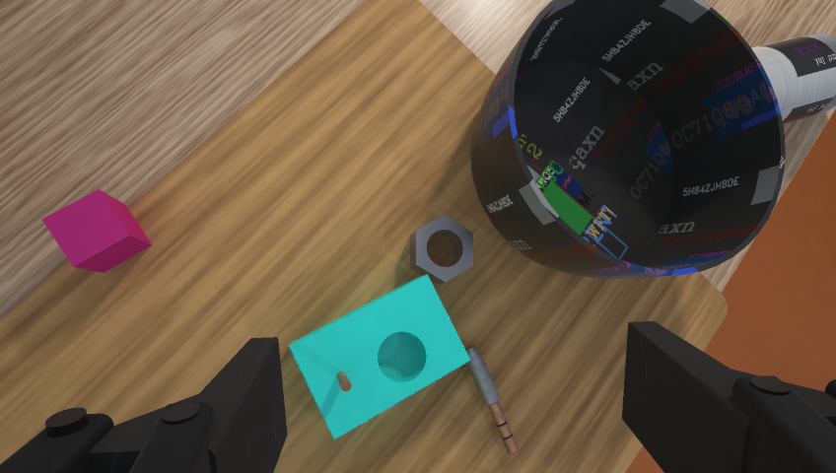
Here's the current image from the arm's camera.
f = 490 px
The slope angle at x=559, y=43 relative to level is 82°.
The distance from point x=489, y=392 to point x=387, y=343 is 0.064 m.
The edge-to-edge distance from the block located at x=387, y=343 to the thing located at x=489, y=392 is 0.005 m.
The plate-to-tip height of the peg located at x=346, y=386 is 0.034 m.
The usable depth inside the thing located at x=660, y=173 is 0.070 m.
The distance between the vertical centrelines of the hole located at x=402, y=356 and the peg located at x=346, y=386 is 0.030 m.
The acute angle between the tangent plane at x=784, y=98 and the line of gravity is 59°.
